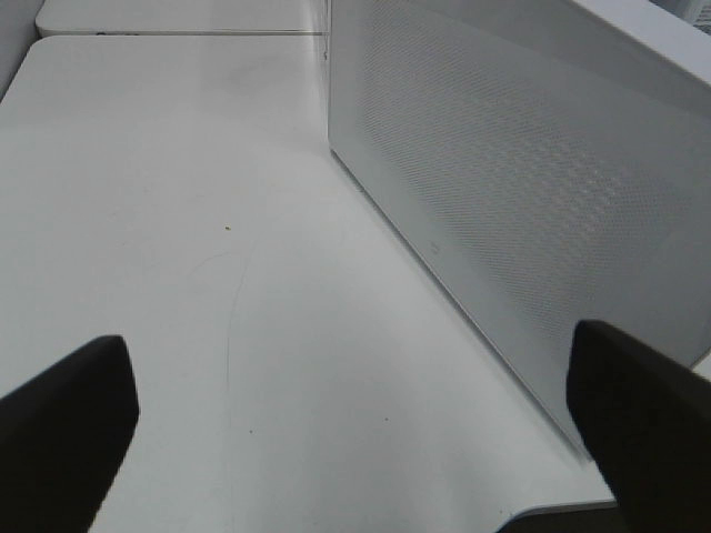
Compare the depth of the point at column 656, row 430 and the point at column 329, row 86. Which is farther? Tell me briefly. The farther one is the point at column 329, row 86.
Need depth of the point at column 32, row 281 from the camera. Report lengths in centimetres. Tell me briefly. I'd estimate 43.1 centimeters.
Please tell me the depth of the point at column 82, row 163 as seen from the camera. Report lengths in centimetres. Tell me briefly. I'd estimate 52.2 centimeters.
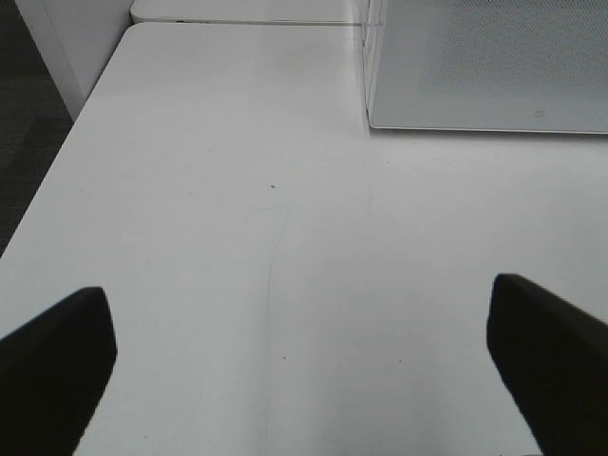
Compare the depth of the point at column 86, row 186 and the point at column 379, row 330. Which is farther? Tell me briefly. The farther one is the point at column 86, row 186.
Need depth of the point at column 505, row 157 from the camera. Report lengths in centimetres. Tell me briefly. I'd estimate 52.0 centimeters.
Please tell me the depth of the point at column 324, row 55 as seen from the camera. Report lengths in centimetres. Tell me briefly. I'd estimate 65.6 centimeters.
